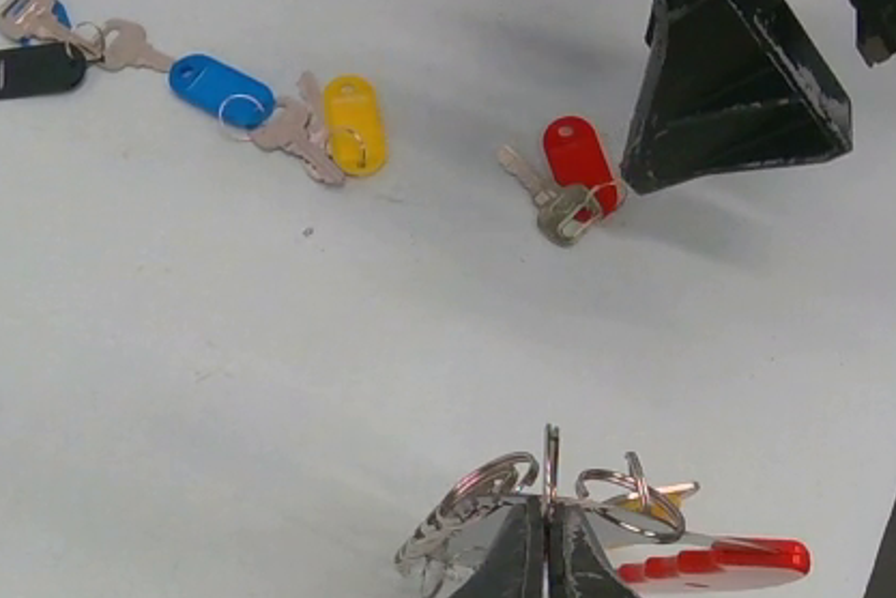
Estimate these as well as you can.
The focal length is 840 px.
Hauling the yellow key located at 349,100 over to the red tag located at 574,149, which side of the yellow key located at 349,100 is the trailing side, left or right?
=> left
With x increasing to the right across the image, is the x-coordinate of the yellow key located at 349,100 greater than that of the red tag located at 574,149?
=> no
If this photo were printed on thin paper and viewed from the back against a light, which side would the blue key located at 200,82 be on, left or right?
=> right
